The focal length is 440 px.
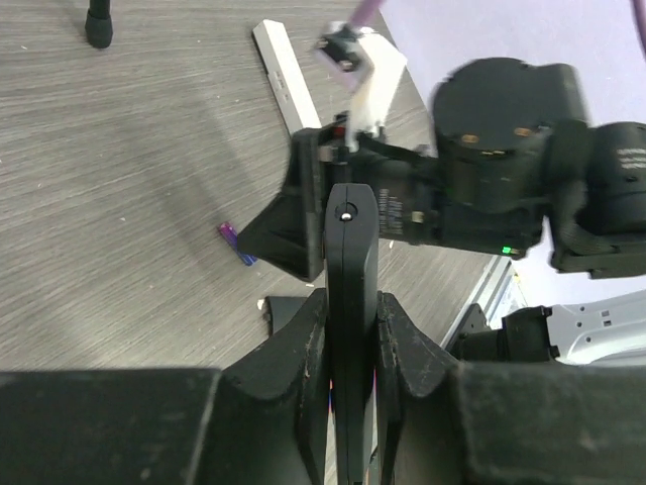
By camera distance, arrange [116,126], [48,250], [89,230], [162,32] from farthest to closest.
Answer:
[162,32] → [116,126] → [89,230] → [48,250]

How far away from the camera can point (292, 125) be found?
0.478m

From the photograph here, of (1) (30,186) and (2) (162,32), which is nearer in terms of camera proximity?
(1) (30,186)

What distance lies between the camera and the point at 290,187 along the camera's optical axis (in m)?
0.283

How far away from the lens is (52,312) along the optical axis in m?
0.282

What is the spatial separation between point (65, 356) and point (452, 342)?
46.6 centimetres

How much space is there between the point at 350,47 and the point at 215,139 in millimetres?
200

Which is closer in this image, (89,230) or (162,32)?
(89,230)

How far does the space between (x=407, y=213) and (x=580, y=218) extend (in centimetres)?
9.8

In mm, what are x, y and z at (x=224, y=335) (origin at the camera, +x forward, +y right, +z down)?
(359, -79, 76)

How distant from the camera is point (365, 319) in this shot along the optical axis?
104 millimetres

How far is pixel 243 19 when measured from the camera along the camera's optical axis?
48.6cm

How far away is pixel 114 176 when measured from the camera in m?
0.334

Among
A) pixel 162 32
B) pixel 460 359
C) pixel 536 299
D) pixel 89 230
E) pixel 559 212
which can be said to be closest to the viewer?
pixel 559 212

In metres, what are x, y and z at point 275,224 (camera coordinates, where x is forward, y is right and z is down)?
(0.310, -0.033, -0.012)

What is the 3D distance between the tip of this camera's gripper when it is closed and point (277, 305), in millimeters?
256

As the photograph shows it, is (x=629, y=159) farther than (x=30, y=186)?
No

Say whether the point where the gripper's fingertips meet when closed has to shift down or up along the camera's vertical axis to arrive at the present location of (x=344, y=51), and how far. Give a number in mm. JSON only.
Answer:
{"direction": "up", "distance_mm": 128}

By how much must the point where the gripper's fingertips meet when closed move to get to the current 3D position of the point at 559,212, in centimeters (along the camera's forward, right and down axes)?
(7.4, 11.7, -3.5)

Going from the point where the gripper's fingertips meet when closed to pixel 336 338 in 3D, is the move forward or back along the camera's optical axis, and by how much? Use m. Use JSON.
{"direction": "back", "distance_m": 0.042}

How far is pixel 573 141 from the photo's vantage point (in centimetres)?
18.7

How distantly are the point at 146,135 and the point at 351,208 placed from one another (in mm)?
304

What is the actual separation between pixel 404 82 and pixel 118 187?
537 mm

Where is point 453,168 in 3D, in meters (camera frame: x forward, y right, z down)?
(0.207, 0.064, -0.036)

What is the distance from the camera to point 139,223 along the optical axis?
33.7 centimetres

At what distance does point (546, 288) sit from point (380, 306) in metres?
0.798

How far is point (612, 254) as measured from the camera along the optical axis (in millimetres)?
218
